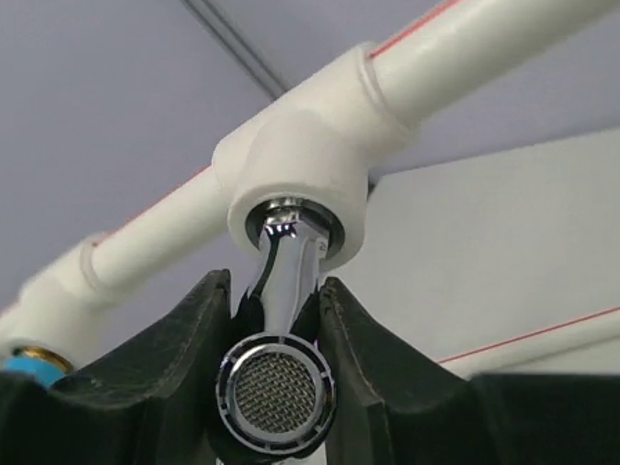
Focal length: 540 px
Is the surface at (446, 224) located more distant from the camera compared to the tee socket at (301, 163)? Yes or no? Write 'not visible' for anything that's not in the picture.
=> yes
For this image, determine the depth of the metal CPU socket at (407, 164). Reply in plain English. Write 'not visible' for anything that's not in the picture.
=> not visible
